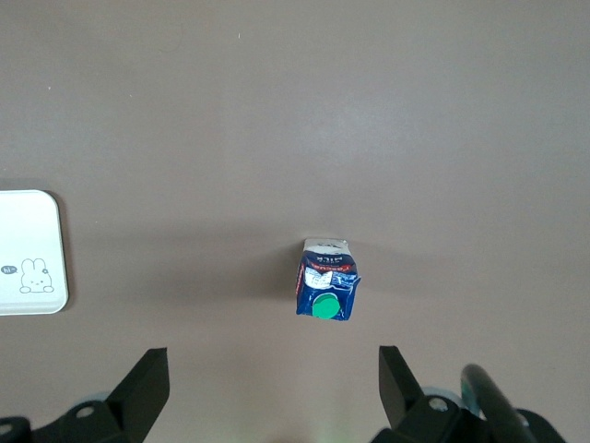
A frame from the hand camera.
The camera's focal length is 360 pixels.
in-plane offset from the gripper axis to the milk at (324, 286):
Right by 4.7cm / down by 4.7cm.
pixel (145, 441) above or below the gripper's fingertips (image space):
Below.
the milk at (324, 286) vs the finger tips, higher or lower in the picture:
Higher.
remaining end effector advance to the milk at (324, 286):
26.0cm.
